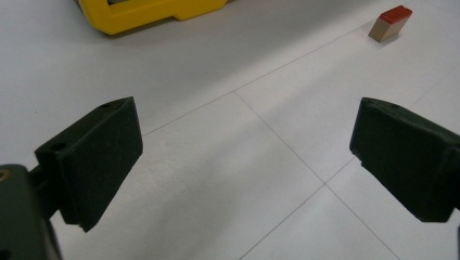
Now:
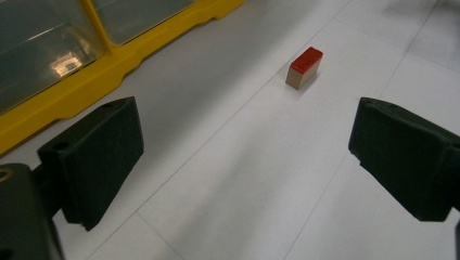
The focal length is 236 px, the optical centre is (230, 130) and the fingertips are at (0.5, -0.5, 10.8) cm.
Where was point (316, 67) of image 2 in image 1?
[401, 26]
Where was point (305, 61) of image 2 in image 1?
[395, 13]
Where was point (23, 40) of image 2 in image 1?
out of view
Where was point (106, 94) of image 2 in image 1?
[210, 12]
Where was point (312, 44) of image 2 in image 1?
[403, 4]
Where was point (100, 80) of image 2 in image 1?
out of view
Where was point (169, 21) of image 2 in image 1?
out of view
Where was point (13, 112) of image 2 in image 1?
out of view
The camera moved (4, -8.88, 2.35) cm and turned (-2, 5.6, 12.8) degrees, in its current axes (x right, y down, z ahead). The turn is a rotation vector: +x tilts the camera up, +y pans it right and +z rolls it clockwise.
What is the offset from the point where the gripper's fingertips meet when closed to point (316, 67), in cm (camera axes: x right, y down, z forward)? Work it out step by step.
Same point in image 1: (401, 26)
Lens distortion: small
Corrected for the turn = (401, 26) rotated by (2, -5.6, -12.8) degrees = (345, -9)
Disparity in y = -9 - 67 = -76 px
Pixels from centre = -9 - 130 = -139 px
Depth = (focal length · move down - pixels from centre · move ahead) / disparity = (236 · (-8.88) - (-139) · 2.35) / (-76) = (-2095.68 - (-326.65)) / (-76) = -1769.03 / (-76) = 23.3 cm
Right of the camera = (x - centre x) · depth / focal length = (316 - 230) · 23.3 / 236 = 8.5 cm
Down from the camera = (y - centre y) · depth / focal length = (67 - 130) · 23.3 / 236 = -6.2 cm
Offset = (right, down, depth) - fingertips = (8.5, -6.2, 23.3) - (0.5, -0.5, 10.8) = (8.0, -5.7, 12.5) cm
Between the fingers? no
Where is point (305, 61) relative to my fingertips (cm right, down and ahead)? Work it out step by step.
Same point in image 1: (395, 13)
Lens distortion: small
Corrected for the turn = (395, 13) rotated by (2, -5.6, -12.8) degrees = (337, -21)
Disparity in y = -21 - 61 = -82 px
Pixels from centre = -21 - 130 = -151 px
Depth = (focal length · move down - pixels from centre · move ahead) / disparity = (236 · (-8.88) - (-151) · 2.35) / (-82) = (-2095.68 - (-354.85)) / (-82) = -1740.83 / (-82) = 21.2 cm
Right of the camera = (x - centre x) · depth / focal length = (305 - 230) · 21.2 / 236 = 6.7 cm
Down from the camera = (y - centre y) · depth / focal length = (61 - 130) · 21.2 / 236 = -6.2 cm
Offset = (right, down, depth) - fingertips = (6.7, -6.2, 21.2) - (0.5, -0.5, 10.8) = (6.2, -5.7, 10.4) cm
Between the fingers? no
